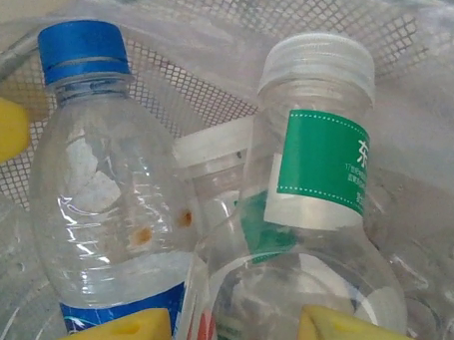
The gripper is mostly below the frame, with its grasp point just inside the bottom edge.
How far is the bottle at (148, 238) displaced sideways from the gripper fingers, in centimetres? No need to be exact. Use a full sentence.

I need to move sideways to line up with the bottle at (148, 238), and the move is 3 cm to the left.

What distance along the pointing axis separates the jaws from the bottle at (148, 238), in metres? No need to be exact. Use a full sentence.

Measured along the approach axis, the fingertips are short of the bottle at (148, 238) by 0.04 m.

